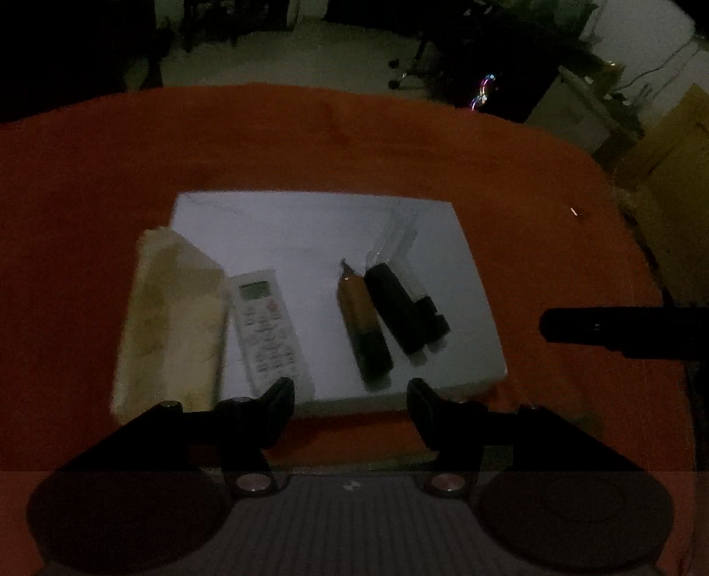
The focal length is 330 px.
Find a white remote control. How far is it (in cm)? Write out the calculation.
Pixel: (266, 328)
Edge pixels: (239, 349), (295, 330)
Span in the image = sqrt((295 - 239)^2 + (349 - 330)^2) = 59 px
Actual span ≈ 5.0 cm
Depth = focal length * actual span / span in the image = 330 * 5.0 / 59 = 28.0 cm
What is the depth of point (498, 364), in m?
0.32
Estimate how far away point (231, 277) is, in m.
0.29
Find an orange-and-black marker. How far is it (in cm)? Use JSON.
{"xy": [364, 324], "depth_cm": 28.9}
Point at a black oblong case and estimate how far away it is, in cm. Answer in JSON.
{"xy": [394, 306], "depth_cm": 30.5}
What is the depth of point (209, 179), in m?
0.40
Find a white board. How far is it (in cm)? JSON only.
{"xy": [310, 230], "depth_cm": 34.9}
